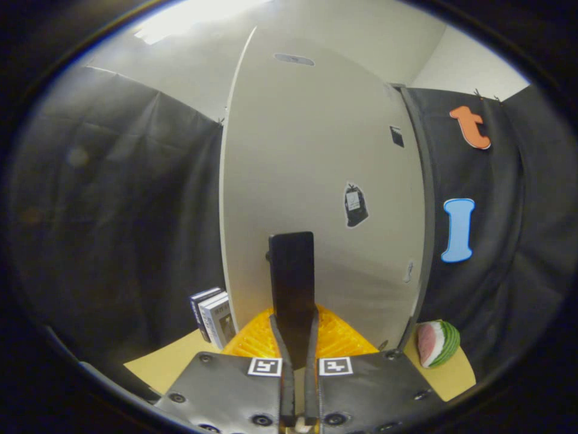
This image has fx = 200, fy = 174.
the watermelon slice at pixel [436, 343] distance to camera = 38.9 cm.
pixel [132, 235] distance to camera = 64.1 cm.
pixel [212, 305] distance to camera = 59.8 cm.
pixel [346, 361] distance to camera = 5.9 cm.
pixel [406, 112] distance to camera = 30.2 cm.
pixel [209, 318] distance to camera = 57.6 cm.
